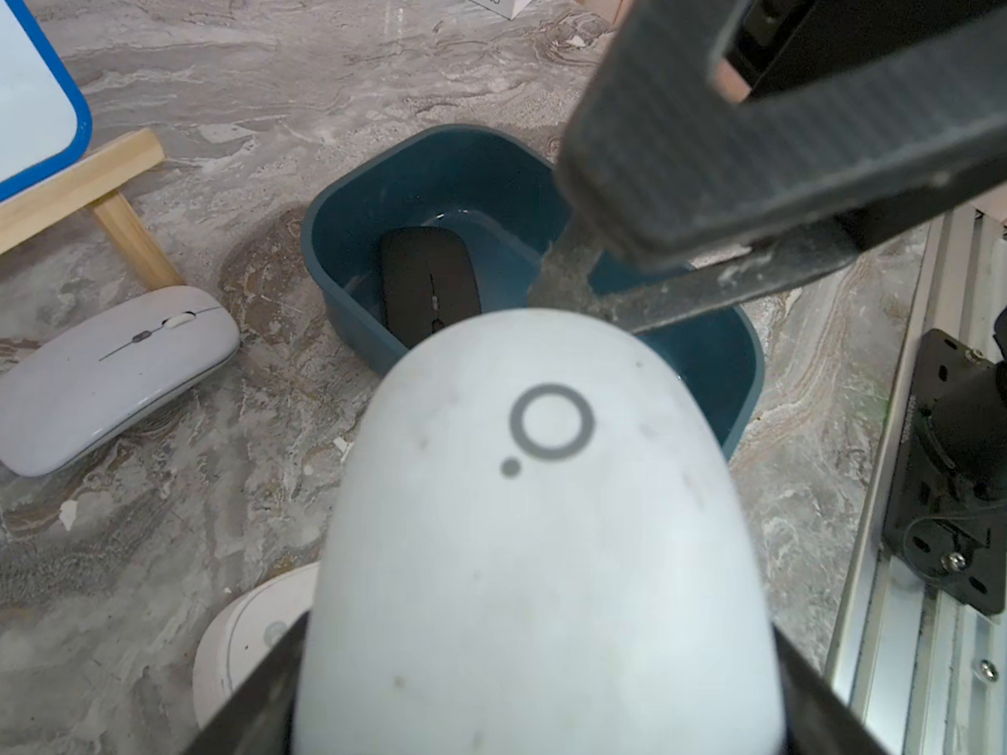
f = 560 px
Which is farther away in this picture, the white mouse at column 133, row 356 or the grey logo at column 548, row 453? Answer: The white mouse
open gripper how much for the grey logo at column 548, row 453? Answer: Approximately 10 millimeters
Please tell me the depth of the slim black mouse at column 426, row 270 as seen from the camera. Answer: Approximately 338 millimeters
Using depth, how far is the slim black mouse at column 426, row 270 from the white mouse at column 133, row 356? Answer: Approximately 151 millimeters
